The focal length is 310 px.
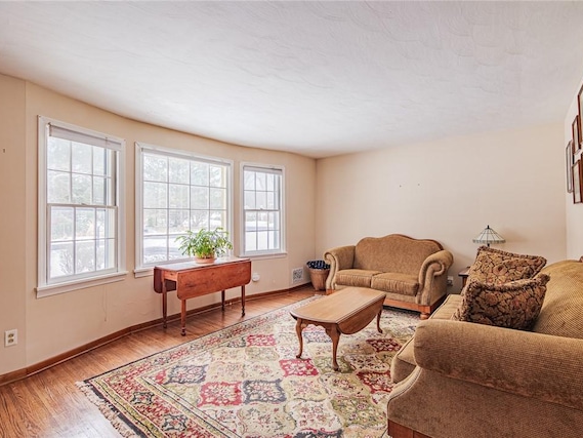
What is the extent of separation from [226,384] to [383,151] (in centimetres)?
393

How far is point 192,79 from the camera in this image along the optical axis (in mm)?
2431

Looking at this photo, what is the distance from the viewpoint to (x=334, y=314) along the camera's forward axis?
2529 millimetres

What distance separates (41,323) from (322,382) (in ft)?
7.52

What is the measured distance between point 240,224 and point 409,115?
264cm

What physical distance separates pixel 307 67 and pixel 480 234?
3.14 metres

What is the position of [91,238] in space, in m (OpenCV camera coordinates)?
(-1.91, 0.19, 3.03)

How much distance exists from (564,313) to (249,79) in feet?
7.87

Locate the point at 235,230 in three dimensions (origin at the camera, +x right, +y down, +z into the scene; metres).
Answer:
(-0.80, 0.16, 4.45)

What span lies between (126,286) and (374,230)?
350cm

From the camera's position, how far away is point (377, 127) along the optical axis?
3.69m

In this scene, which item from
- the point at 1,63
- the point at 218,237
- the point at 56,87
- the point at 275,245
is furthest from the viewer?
the point at 275,245

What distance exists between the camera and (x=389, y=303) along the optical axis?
3.88 m

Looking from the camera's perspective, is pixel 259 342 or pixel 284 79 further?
pixel 259 342

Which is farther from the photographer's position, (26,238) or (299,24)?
(26,238)

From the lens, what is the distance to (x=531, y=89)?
261 cm

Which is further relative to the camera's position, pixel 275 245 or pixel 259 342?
pixel 275 245

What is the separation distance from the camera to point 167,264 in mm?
3700

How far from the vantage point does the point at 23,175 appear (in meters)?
2.47

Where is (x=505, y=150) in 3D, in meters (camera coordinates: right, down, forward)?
(2.71, -0.87, 3.82)

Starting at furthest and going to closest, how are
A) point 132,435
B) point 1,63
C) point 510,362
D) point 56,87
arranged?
point 56,87 → point 1,63 → point 132,435 → point 510,362

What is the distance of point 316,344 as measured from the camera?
9.44ft

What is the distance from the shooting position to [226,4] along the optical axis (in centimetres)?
159
